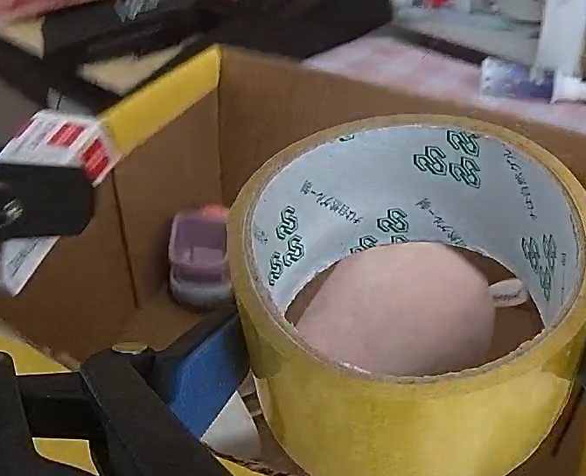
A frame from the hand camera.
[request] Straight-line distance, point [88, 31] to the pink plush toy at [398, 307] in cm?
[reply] 45.9 cm.
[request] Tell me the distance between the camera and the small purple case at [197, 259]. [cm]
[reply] 33.7 cm.
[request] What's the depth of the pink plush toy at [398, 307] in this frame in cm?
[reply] 26.4 cm.
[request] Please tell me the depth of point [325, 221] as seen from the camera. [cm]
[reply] 15.8 cm.
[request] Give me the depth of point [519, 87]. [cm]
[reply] 56.0 cm.
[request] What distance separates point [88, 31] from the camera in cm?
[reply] 58.6 cm.
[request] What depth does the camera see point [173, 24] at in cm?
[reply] 60.1 cm.
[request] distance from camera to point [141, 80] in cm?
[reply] 57.2 cm.
